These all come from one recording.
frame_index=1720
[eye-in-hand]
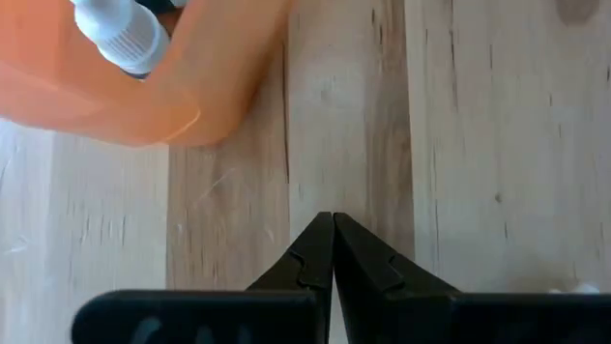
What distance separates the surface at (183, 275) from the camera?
In camera coordinates, the surface at (183, 275) has a depth of 0.120 meters.

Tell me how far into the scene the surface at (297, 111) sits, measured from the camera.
The camera sees the surface at (297, 111) at a depth of 0.121 meters.

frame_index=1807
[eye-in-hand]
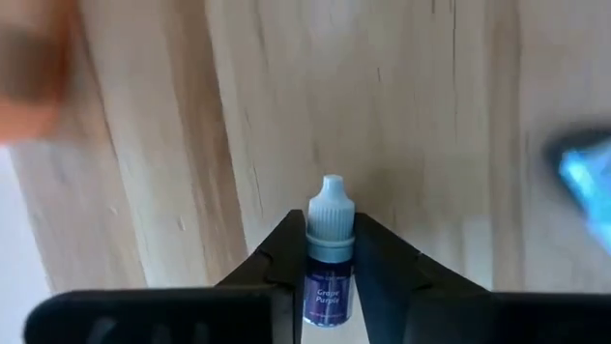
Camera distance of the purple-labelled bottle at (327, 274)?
The distance between the camera and the purple-labelled bottle at (327, 274) comes out to 0.089 meters.

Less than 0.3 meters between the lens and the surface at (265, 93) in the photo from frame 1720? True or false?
true

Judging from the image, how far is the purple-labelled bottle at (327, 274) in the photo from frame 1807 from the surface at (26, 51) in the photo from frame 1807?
A string stretched from the purple-labelled bottle at (327, 274) in the photo from frame 1807 to the surface at (26, 51) in the photo from frame 1807 would measure 0.122 meters.

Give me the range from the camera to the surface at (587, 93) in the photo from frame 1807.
The image puts the surface at (587, 93) in the photo from frame 1807 at a depth of 0.094 meters.

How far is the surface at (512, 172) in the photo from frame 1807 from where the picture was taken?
The distance between the lens and the surface at (512, 172) in the photo from frame 1807 is 0.101 meters.

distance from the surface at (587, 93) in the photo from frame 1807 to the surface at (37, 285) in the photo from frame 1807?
The Euclidean distance from the surface at (587, 93) in the photo from frame 1807 to the surface at (37, 285) in the photo from frame 1807 measures 0.222 meters.

